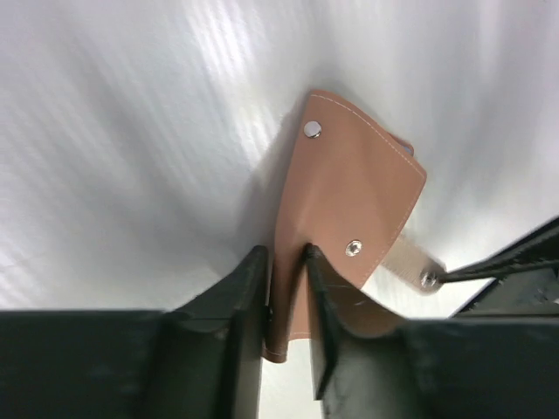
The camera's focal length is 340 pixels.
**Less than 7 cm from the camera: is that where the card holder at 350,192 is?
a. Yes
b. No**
b

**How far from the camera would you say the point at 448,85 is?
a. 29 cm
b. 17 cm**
b

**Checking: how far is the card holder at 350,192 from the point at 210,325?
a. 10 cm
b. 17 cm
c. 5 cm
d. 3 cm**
a

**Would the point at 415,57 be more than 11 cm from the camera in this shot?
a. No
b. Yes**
b

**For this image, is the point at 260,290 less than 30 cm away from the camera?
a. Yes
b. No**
a

